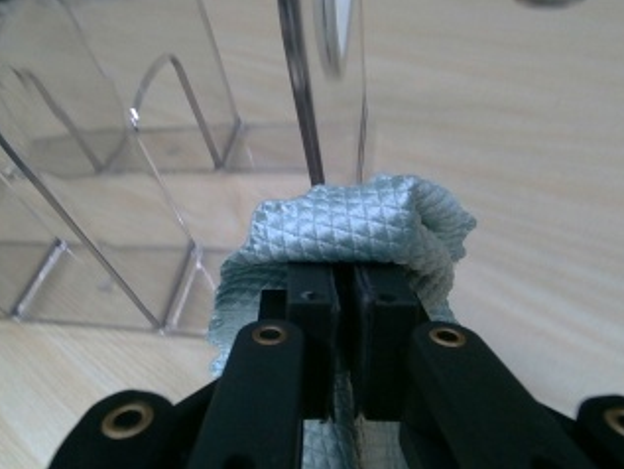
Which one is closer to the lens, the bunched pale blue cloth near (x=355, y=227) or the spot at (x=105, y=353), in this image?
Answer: The bunched pale blue cloth near (x=355, y=227).
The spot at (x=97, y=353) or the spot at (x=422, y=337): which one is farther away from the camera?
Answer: The spot at (x=97, y=353).
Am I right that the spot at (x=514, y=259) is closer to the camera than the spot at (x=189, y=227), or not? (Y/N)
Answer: Y.
